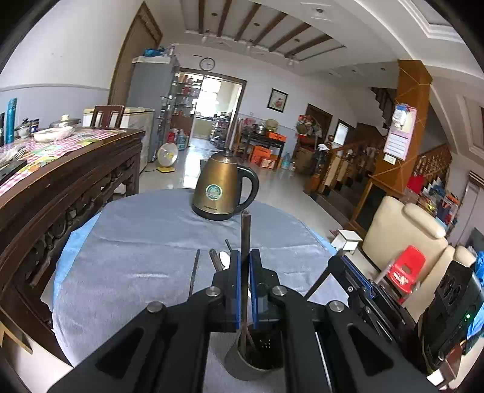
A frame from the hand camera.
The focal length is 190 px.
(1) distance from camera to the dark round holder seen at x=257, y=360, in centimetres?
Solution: around 20.1 centimetres
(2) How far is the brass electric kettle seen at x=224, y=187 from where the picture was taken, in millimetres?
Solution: around 594 millimetres
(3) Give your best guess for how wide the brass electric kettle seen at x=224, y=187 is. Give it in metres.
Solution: around 0.210 metres
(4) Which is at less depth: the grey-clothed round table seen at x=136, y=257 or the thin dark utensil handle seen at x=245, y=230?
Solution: the thin dark utensil handle
